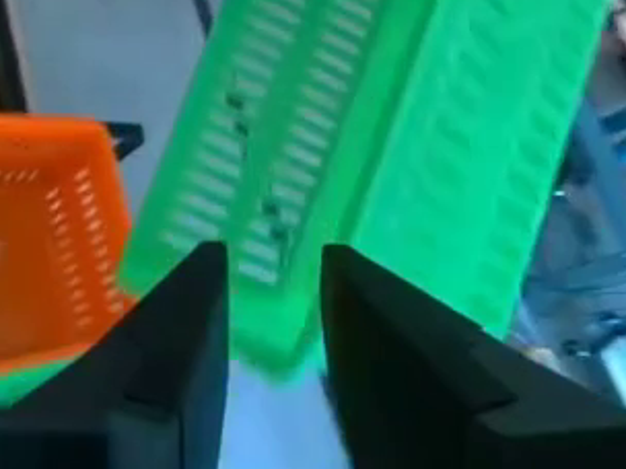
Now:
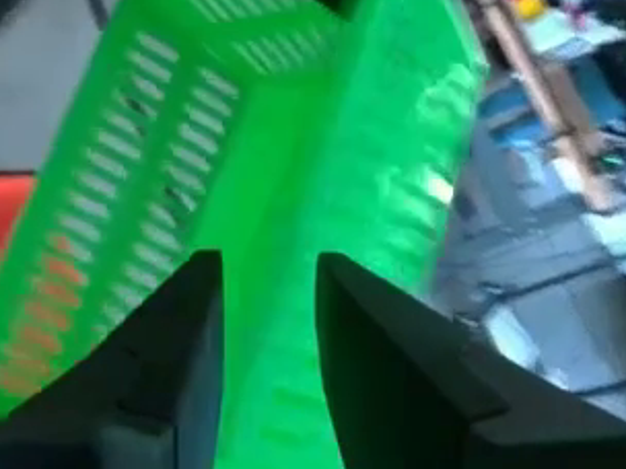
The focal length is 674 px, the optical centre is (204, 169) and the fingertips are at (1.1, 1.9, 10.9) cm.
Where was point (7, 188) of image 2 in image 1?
[76, 128]
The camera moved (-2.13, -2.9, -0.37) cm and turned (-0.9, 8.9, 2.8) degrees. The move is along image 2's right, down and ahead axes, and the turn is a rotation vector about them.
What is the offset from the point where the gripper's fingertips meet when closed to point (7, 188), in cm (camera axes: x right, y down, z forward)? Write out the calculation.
Match in image 1: (76, 128)
Lens distortion: small
With the camera's turn undone = (76, 128) rotated by (0.9, -8.9, -2.8) degrees = (-39, 125)
Shift in y = 125 − 188 = -63 px
Pixels from centre = 125 − 169 = -44 px
Depth = (focal length × move down − pixels from centre × move ahead) ÷ shift = (674 × (-2.9) − (-44) × (-0.37)) ÷ (-63) = (-1954.6 − 16.28) ÷ (-63) = -1970.88 ÷ (-63) = 31.3 cm
Right of the camera = (x − centre x) × depth ÷ focal length = (7 − 204) × 31.3 ÷ 674 = -9.1 cm
Down from the camera = (y − centre y) × depth ÷ focal length = (188 − 169) × 31.3 ÷ 674 = 0.9 cm
From the fingertips = (right, down, depth) − fingertips = (-9.1, 0.9, 31.3) − (1.1, 1.9, 10.9) = (-10.2, -1.0, 20.4) cm
Between the fingers? no
